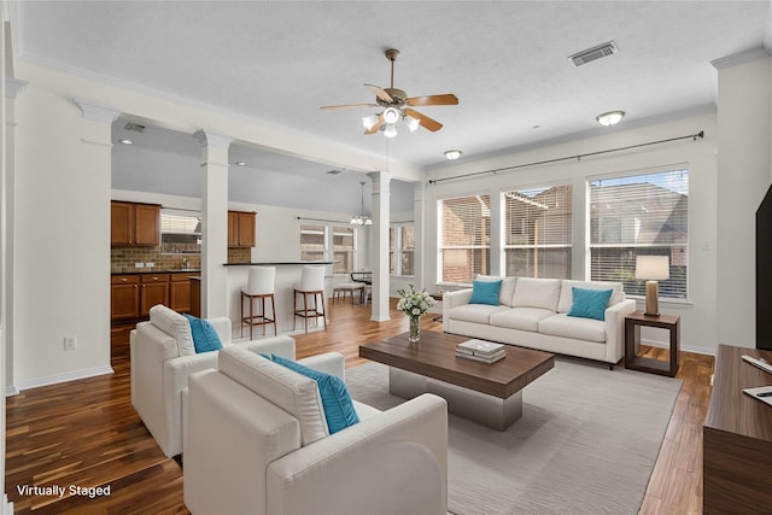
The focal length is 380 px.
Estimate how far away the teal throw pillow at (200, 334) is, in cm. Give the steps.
Edge pixels: (188, 314), (200, 353)
Real size ≈ 27.5 cm
Size in pixels = sqrt((200 - 188)^2 + (353 - 314)^2) = 41 px
Distance = focal length * real size / size in pixels = 380 * 27.5 / 41 = 254.9 cm
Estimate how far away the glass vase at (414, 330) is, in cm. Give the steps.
Edge pixels: (414, 315), (414, 342)
Real size ≈ 25.0 cm
Size in pixels = 342 - 315 = 27 px
Distance = focal length * real size / size in pixels = 380 * 25.0 / 27 = 351.9 cm
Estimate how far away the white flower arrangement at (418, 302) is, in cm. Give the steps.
Edge pixels: (397, 302), (435, 302)
Real size ≈ 32.7 cm
Size in pixels = 435 - 397 = 38 px
Distance = focal length * real size / size in pixels = 380 * 32.7 / 38 = 327.0 cm
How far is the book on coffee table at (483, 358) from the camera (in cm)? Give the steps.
Edge pixels: (455, 355), (506, 354)
Real size ≈ 38.5 cm
Size in pixels = sqrt((506 - 455)^2 + (355 - 354)^2) = 51 px
Distance = focal length * real size / size in pixels = 380 * 38.5 / 51 = 286.9 cm
